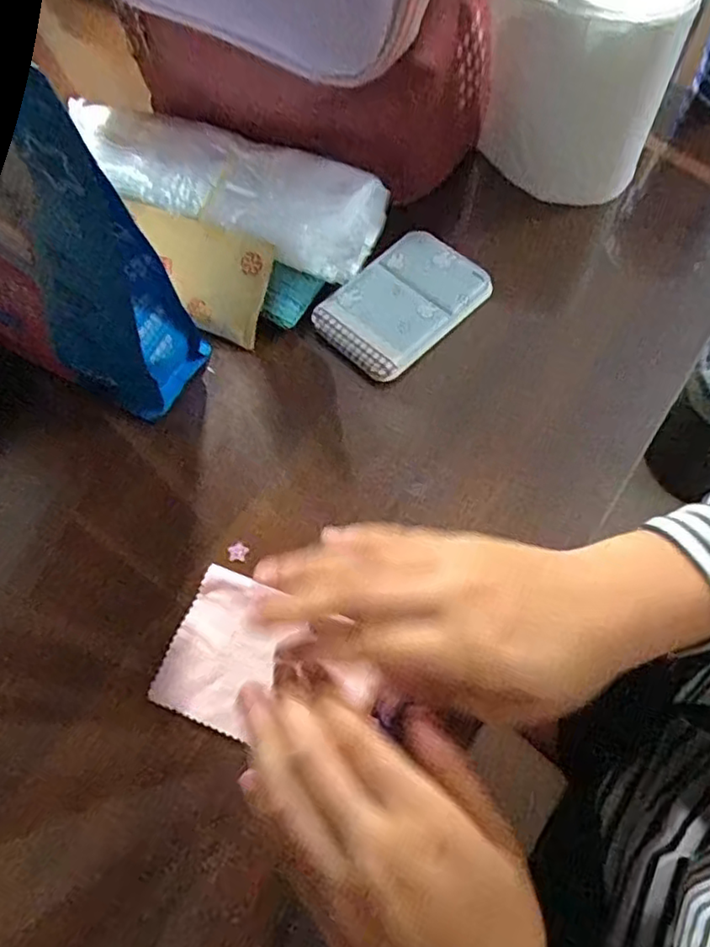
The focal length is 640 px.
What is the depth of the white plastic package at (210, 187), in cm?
40.0
